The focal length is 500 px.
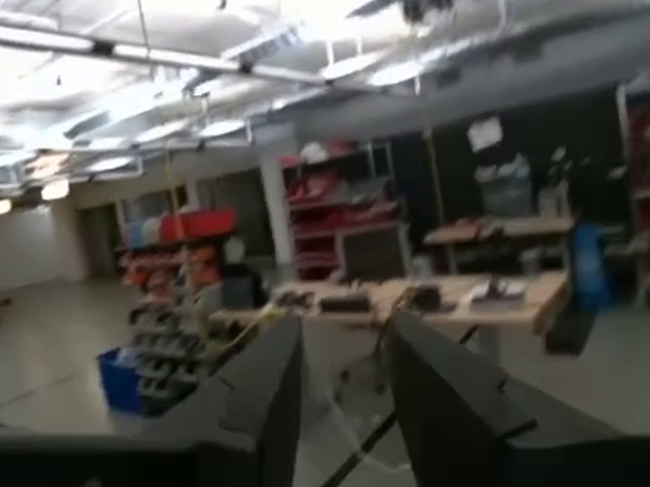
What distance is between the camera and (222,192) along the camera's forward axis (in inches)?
222.77

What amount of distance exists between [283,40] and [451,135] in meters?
2.387

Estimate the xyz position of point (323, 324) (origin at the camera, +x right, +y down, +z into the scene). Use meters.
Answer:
(-0.011, 0.417, 2.548)

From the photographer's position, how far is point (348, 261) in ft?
11.005

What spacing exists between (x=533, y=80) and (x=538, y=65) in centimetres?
13.2

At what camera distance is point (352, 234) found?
3405 millimetres

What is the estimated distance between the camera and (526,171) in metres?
4.816

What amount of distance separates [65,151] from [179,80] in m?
1.670

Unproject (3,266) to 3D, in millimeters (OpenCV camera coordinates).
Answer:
(-3176, 227, 4747)

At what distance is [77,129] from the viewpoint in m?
4.925

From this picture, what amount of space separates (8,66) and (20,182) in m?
1.766

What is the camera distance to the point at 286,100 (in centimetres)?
539.0

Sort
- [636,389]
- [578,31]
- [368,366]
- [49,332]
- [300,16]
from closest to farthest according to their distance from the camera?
[636,389] → [300,16] → [368,366] → [578,31] → [49,332]

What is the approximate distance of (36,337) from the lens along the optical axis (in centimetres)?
472.3

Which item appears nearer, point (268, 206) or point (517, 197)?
point (517, 197)

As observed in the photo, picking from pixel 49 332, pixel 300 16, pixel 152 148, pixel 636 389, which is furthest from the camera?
pixel 152 148

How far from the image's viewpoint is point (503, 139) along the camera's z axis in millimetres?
4885

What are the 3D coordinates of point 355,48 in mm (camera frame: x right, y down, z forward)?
(247, -1603, 4129)

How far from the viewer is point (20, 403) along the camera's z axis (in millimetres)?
4118

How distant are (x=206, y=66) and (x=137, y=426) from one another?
8.229 ft

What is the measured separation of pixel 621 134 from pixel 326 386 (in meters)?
3.261

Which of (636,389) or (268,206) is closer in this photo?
(636,389)
